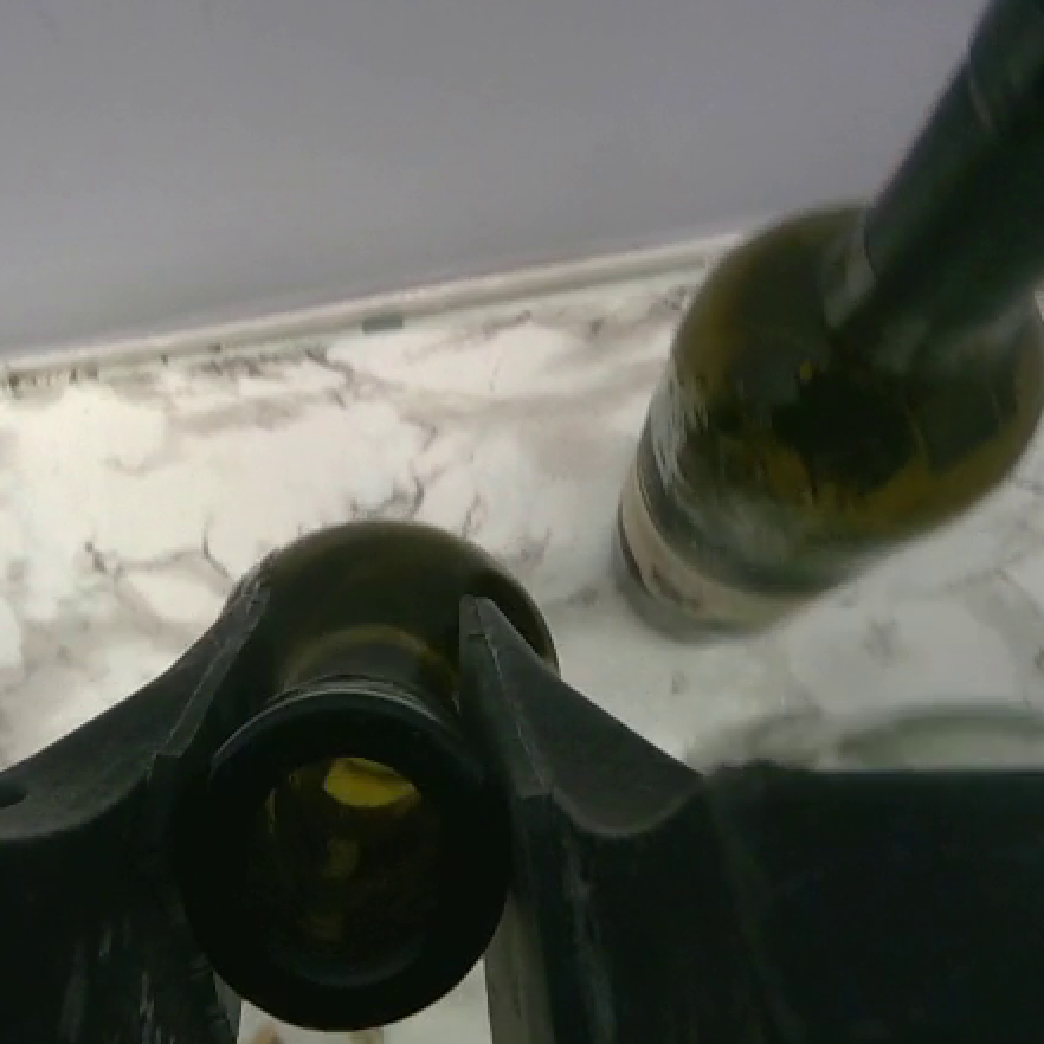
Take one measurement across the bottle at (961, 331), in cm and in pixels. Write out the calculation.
Physical span ≈ 5.5 cm
Edges: (830, 206), (1041, 406)
Span in the image = √((1041 - 830)² + (406 - 206)²) = 291 px
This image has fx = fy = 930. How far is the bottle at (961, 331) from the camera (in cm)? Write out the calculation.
Depth = focal length · physical span / span in the image = 930 · 5.5 / 291 = 17.6 cm
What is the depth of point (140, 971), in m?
0.072
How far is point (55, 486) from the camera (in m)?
0.415
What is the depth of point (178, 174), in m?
0.334
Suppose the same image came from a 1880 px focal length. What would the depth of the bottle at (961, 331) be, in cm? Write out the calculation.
Depth = focal length · physical span / span in the image = 1880 · 5.5 / 291 = 35.5 cm
